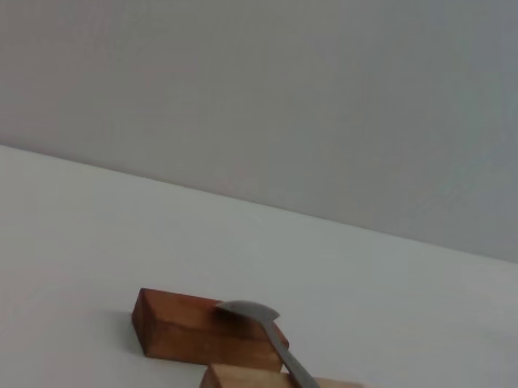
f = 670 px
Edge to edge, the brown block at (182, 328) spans 2.7 cm.
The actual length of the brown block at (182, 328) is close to 5.6 cm.
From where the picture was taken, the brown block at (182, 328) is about 26.2 cm away.
